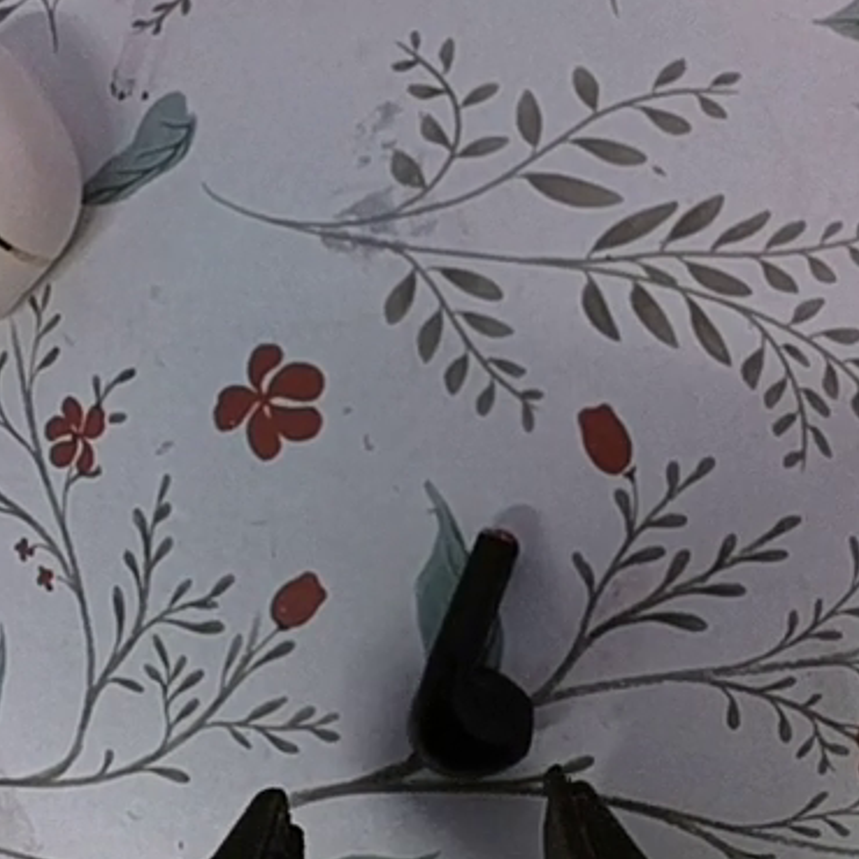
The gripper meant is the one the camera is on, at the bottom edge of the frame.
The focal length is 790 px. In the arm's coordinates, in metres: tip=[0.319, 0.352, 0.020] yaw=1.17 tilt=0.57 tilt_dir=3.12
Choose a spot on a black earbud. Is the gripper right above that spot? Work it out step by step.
Black earbud: pixel (472, 716)
Where the gripper would land: (441, 787)
Error right in the image ≈ 0.005 m
Error up in the image ≈ 0.013 m
Image right, in the arm's axes = (cos(yaw), sin(yaw)) = (cos(1.17), sin(1.17)) = (0.390, 0.921)
Image up, in the arm's axes = (-sin(yaw), cos(yaw)) = (-0.921, 0.390)
Move = error right × image right + error up × image up = 0.005 × (0.390, 0.921) + 0.013 × (-0.921, 0.390) = (-0.010, 0.010) m
Goal = tip + move = (0.319, 0.352) + (-0.010, 0.010) = (0.309, 0.362) m
Distance to move = √((-0.010)² + 0.010²) = 0.014 m
Lined up (within 0.02 m)? 0.014 < 0.02, so yes
